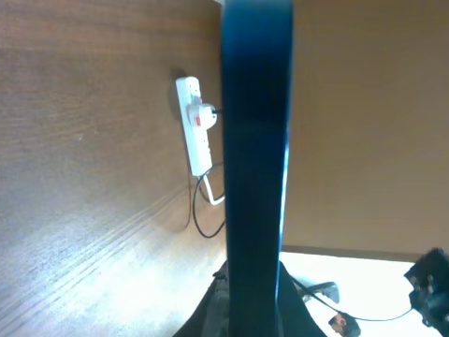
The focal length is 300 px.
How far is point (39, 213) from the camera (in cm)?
32.7
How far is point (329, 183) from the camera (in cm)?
98.0
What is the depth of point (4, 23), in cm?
30.1
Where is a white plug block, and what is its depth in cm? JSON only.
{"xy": [197, 115], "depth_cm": 60.3}
